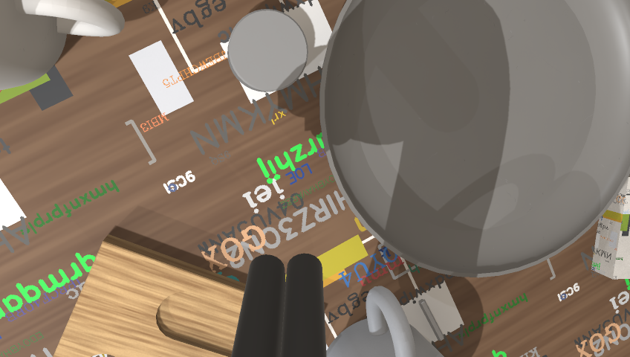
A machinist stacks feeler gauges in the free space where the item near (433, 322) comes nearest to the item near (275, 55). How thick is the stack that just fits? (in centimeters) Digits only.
15
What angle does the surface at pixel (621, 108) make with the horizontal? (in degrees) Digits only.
31
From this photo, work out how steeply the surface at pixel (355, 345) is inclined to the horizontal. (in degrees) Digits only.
87
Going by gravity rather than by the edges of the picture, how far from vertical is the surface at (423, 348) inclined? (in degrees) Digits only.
3
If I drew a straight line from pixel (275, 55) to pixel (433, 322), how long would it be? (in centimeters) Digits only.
19
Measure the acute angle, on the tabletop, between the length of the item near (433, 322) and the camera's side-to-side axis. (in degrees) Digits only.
61
